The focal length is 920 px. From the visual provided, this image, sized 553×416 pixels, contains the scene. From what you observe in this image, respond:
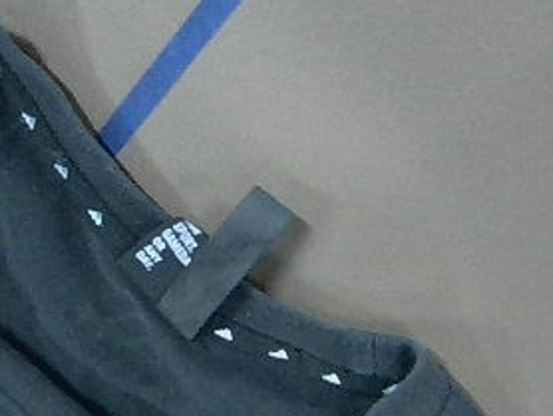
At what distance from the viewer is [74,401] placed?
1.010 ft

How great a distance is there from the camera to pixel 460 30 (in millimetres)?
268

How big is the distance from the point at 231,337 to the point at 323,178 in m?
0.061

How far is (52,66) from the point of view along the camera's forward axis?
0.306 metres

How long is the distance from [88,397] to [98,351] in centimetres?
1.8

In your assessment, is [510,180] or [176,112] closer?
[510,180]

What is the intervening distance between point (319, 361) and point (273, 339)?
0.016 m

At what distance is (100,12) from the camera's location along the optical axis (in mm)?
298

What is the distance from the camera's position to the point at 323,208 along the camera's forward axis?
29.0cm

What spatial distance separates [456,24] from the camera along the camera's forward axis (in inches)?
10.57

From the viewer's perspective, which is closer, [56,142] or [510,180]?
[510,180]

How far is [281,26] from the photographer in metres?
0.282

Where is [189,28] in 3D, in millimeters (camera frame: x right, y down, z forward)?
(-27, -56, 290)

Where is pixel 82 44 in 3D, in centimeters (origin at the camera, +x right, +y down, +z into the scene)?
(-6.4, -5.4, 30.1)

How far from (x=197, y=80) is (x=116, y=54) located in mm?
29

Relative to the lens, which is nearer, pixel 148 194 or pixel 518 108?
pixel 518 108

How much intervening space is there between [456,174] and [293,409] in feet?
0.302

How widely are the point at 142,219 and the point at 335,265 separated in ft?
0.209

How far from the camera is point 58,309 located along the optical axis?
1.029ft

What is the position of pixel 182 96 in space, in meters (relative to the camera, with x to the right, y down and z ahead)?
(-0.030, -0.036, 0.295)

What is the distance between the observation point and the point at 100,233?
11.92 inches
